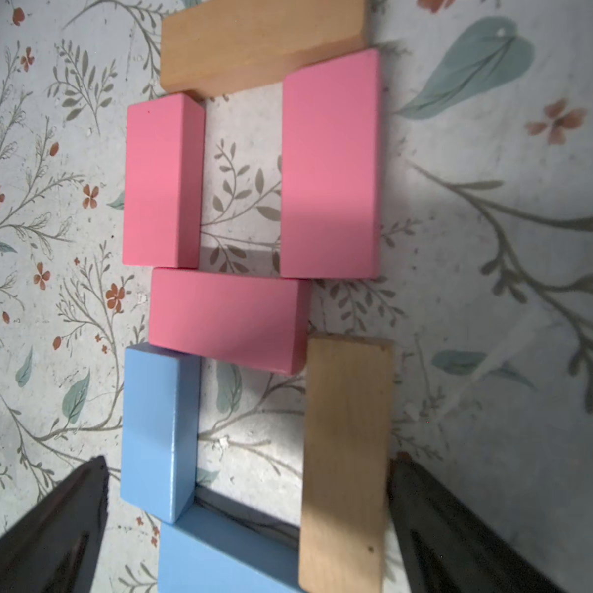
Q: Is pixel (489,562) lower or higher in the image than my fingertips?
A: Lower.
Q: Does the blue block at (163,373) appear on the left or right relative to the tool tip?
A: Left.
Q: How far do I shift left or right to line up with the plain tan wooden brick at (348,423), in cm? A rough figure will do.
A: 3 centimeters right.
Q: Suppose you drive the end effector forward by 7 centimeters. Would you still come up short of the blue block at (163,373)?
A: Nope.
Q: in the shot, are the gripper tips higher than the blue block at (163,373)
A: Nope.
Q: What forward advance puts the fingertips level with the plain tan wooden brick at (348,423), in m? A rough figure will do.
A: 0.01 meters.
